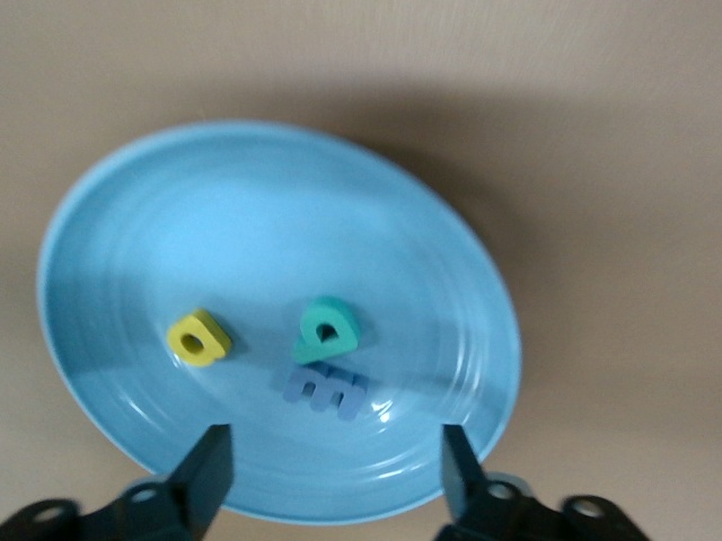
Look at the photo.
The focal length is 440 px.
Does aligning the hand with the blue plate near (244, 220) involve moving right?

nope

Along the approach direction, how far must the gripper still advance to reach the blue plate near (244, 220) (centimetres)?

Approx. 1.3 cm.

